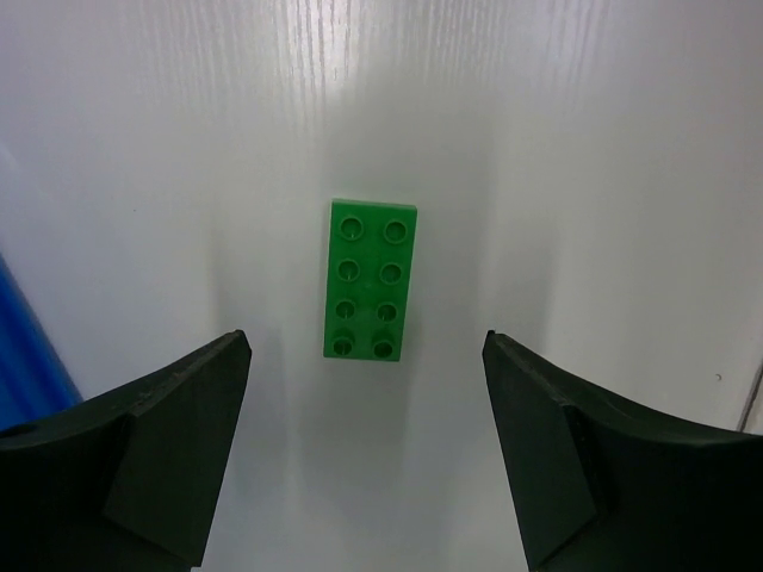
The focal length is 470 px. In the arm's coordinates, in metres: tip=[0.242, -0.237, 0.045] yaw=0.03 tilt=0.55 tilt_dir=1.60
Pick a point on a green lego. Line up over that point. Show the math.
Green lego: at (371, 280)
Where the gripper would land: (368, 307)
Offset right in the image: about 0.001 m
Offset up in the image: about 0.011 m
Image right, in the arm's axes = (cos(yaw), sin(yaw)) = (cos(0.03), sin(0.03)) = (1.000, 0.030)
Image up, in the arm's axes = (-sin(yaw), cos(yaw)) = (-0.030, 1.000)
Move = offset right * image right + offset up * image up = 0.001 * (1.000, 0.030) + 0.011 * (-0.030, 1.000) = (0.001, 0.011) m
New position = tip + move = (0.242, -0.237) + (0.001, 0.011) = (0.243, -0.226) m
Length of the move = sqrt(0.001^2 + 0.011^2) = 0.011 m
Lined up before moving (within 0.02 m)? 0.011 < 0.02, so yes
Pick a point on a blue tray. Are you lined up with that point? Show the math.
Blue tray: at (22, 358)
Where the gripper would land: (368, 307)
Offset right in the image: about -0.138 m
Offset up in the image: about -0.020 m
Image right, in the arm's axes = (cos(yaw), sin(yaw)) = (cos(0.03), sin(0.03)) = (1.000, 0.030)
Image up, in the arm's axes = (-sin(yaw), cos(yaw)) = (-0.030, 1.000)
Move = offset right * image right + offset up * image up = -0.138 * (1.000, 0.030) + (-0.020) * (-0.030, 1.000) = (-0.137, -0.024) m
New position = tip + move = (0.242, -0.237) + (-0.137, -0.024) = (0.105, -0.261) m
Length of the move = sqrt((-0.137)^2 + (-0.024)^2) = 0.139 m
Lined up (within 0.02 m)? 0.139 >= 0.02, so no
